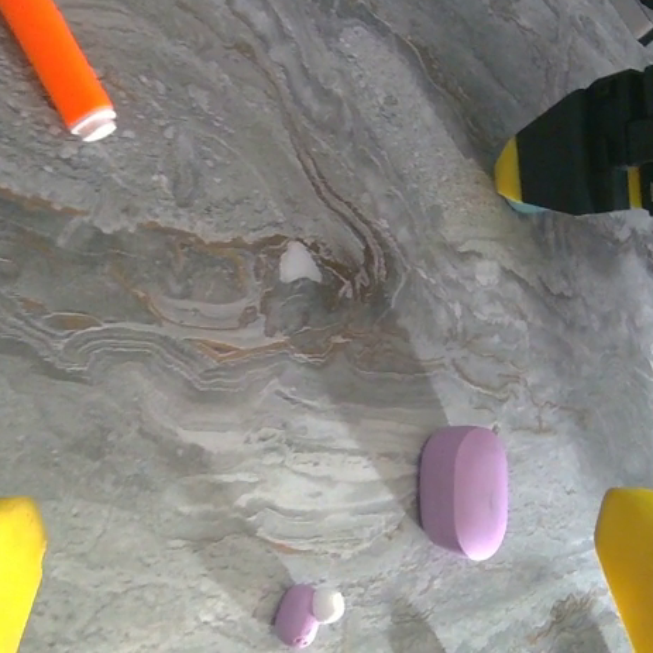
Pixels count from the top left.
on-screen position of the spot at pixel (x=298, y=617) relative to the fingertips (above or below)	below
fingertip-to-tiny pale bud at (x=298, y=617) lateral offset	left 0.6 centimetres
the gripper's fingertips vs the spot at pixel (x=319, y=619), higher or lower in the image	higher
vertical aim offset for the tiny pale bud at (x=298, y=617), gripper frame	down 11.6 centimetres
